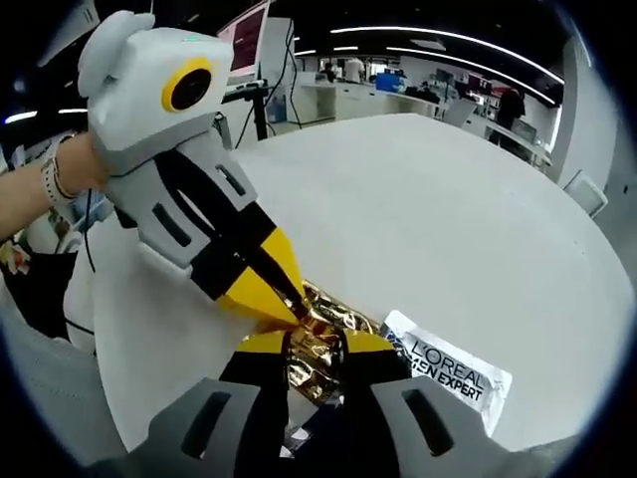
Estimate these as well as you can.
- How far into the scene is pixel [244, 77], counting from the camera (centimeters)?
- Somewhere near 37.4 cm.
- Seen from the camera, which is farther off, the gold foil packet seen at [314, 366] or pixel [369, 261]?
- I think pixel [369, 261].
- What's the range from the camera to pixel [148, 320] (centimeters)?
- It's 12.3 cm away.
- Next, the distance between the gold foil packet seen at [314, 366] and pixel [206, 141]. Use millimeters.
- They're about 152 mm apart.
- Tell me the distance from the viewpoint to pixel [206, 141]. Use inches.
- Looks like 4.3 in.
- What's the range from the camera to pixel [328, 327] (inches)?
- Roughly 4.8 in from the viewpoint.
